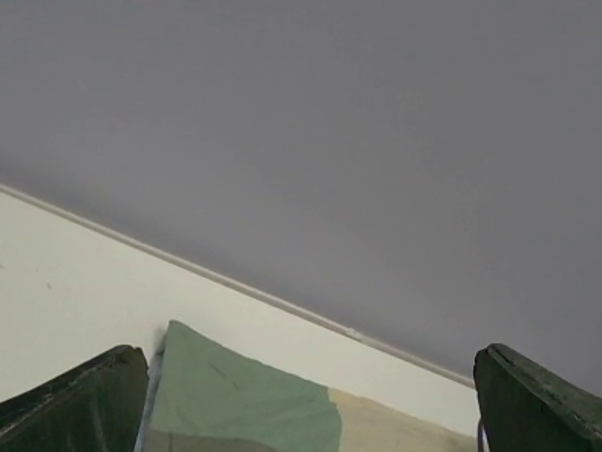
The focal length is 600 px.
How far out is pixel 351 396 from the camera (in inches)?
29.13

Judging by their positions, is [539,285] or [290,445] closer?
[290,445]

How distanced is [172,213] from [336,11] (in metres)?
0.318

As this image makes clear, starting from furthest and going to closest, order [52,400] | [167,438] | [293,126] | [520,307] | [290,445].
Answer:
[520,307] > [293,126] > [290,445] > [167,438] > [52,400]

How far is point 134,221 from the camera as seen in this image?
79.1cm

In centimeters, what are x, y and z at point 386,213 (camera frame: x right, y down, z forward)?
(11.5, -1.5, 80.5)

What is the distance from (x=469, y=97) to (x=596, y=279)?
14.56 inches

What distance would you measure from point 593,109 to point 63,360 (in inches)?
26.59

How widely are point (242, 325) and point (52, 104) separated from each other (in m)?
0.338

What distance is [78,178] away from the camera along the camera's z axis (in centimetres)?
75.8

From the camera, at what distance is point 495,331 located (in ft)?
3.022

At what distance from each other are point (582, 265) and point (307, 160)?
44.7 cm

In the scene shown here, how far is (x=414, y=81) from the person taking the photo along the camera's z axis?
721 mm

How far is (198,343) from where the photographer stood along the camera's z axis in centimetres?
66.4

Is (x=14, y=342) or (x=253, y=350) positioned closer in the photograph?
(x=14, y=342)

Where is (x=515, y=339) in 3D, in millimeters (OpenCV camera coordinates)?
(345, 181, 931)

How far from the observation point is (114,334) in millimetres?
624

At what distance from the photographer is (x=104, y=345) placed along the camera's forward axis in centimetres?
60.5

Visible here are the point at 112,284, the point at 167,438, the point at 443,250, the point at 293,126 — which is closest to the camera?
the point at 167,438

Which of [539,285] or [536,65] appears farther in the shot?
[539,285]

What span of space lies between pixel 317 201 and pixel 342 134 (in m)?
0.096

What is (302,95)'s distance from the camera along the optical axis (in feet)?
2.371

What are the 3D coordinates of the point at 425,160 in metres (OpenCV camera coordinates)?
(0.159, -0.083, 0.770)
